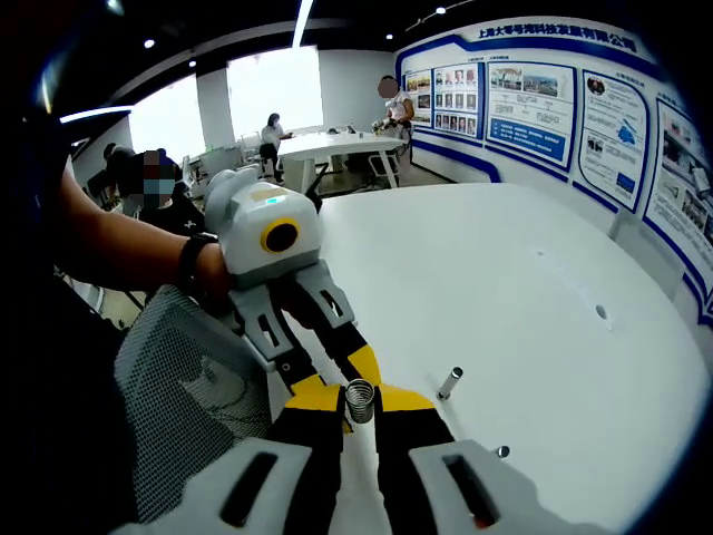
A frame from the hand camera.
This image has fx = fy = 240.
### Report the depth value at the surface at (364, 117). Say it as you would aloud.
three thousand eight hundred thirteen millimetres

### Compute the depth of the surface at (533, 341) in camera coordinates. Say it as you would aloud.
two hundred seventy-two millimetres

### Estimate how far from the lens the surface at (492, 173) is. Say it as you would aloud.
two thousand three hundred forty-six millimetres

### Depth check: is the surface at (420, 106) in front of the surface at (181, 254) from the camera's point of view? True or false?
false

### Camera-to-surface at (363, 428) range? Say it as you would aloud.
two hundred eleven millimetres

